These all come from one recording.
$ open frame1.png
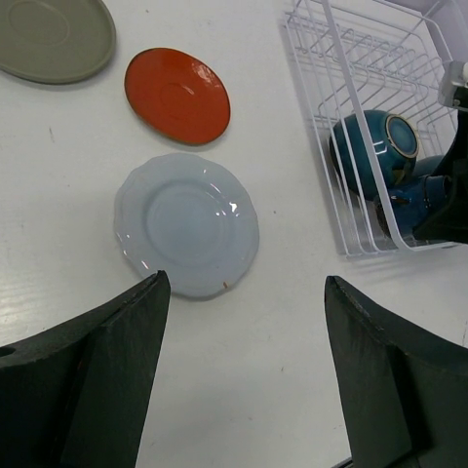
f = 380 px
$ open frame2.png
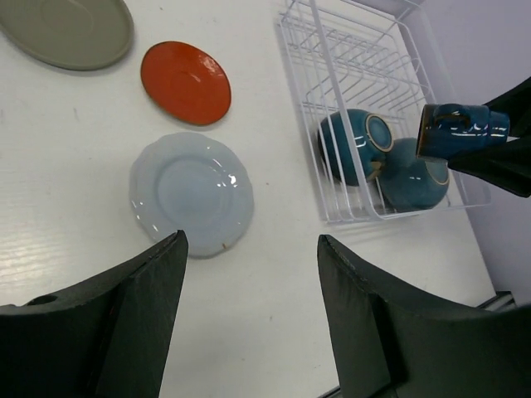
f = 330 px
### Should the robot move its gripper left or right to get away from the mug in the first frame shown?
left

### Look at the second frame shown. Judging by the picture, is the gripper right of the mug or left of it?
left

